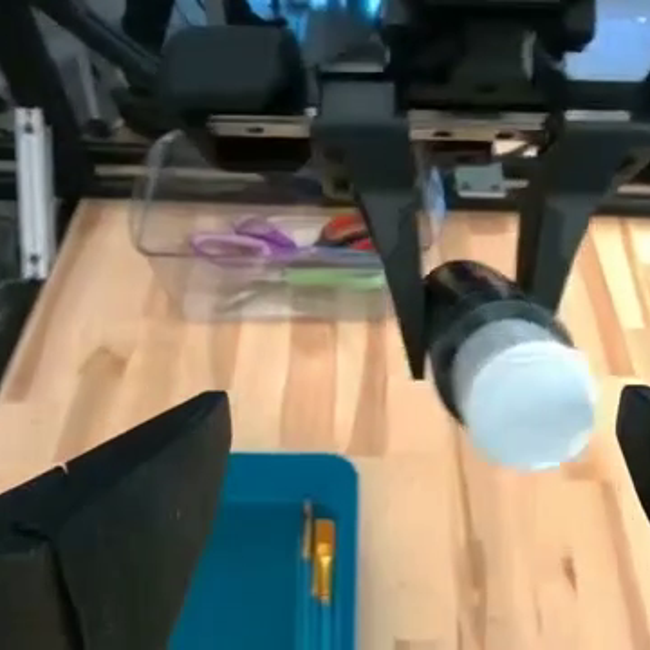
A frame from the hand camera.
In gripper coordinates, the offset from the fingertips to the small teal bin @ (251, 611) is 4 inches to the left, 10 inches down and 8 inches forward.
